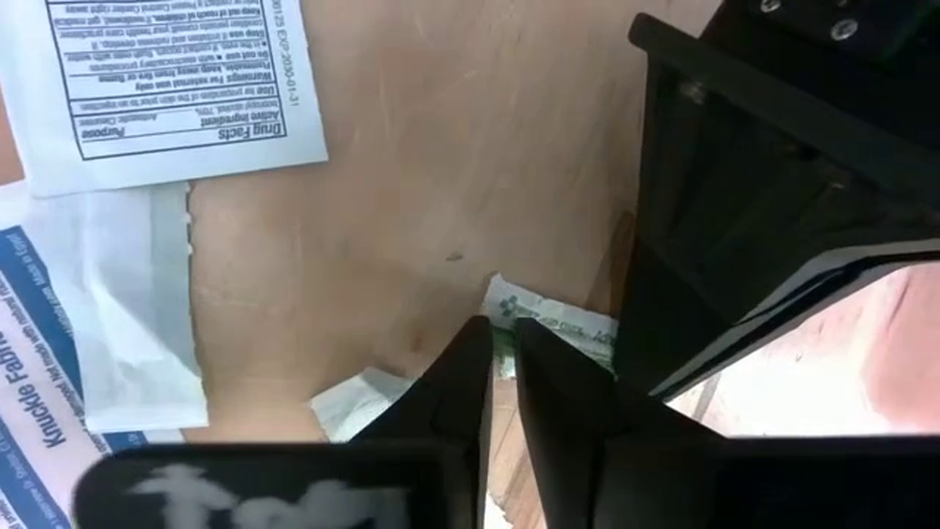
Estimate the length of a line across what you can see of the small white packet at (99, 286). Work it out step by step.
Real span ≈ 4.1 cm
Edges: (92, 194), (112, 431)
Span in pixels = √((112 − 92)² + (431 − 194)²) = 238 px
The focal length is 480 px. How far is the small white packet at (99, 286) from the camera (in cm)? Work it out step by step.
Distance = focal length × real span ÷ span in pixels = 480 × 4.1 ÷ 238 = 8.3 cm
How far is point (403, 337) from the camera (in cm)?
9.4
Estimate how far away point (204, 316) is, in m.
0.084
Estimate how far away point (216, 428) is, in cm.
8.6
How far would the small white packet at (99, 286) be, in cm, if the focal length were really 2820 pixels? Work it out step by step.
Distance = focal length × real span ÷ span in pixels = 2820 × 4.1 ÷ 238 = 48.6 cm
